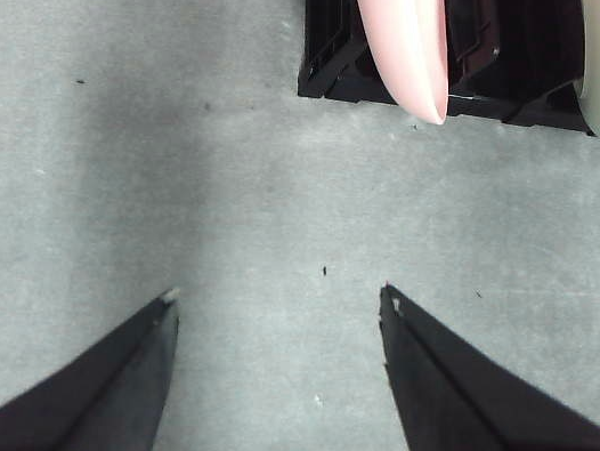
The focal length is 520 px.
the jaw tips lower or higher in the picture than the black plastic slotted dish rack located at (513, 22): lower
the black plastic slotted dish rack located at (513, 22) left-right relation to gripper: right
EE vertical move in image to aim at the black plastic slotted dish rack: up
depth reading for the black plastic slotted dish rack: 37.9 cm
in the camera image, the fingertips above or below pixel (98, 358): above
